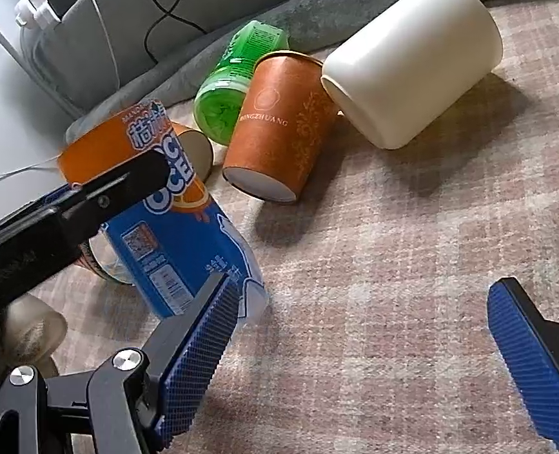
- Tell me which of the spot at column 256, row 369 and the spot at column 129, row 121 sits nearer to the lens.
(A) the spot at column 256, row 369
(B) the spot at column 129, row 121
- (B)
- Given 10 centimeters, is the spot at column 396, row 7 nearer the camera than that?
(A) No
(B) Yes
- (A)
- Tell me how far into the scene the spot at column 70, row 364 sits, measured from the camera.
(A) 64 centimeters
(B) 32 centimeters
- (B)
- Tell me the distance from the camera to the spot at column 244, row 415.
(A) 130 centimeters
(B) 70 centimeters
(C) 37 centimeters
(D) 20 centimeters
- (D)
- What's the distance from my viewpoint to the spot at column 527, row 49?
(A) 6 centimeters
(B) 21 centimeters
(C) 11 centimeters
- (B)
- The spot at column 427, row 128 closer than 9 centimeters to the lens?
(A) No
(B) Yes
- (A)
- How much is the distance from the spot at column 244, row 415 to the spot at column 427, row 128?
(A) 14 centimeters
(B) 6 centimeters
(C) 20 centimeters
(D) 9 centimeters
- (C)
